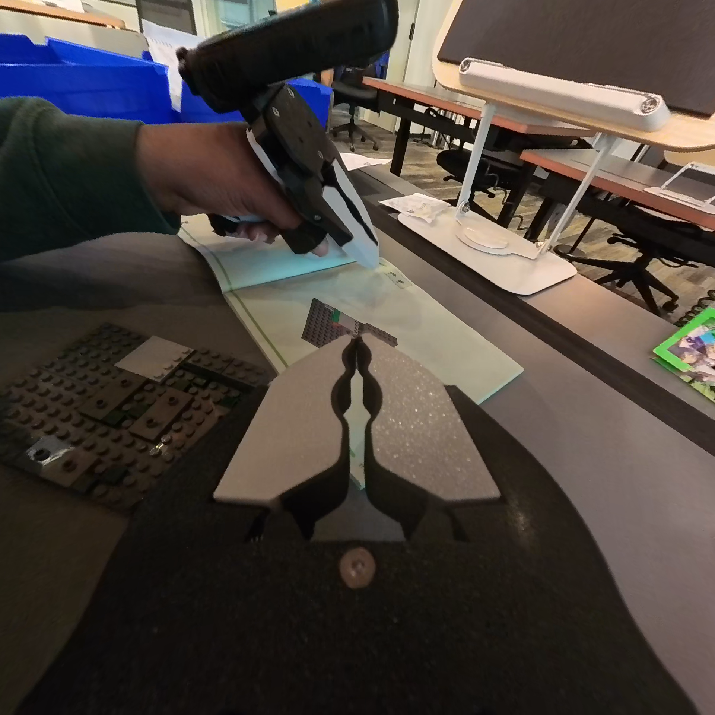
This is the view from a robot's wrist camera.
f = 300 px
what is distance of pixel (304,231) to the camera 241 mm.
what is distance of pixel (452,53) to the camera 356 mm.
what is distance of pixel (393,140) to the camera 4517 mm.
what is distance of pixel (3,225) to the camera 195 mm.
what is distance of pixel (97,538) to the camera 132 mm.
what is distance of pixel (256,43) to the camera 162 mm.
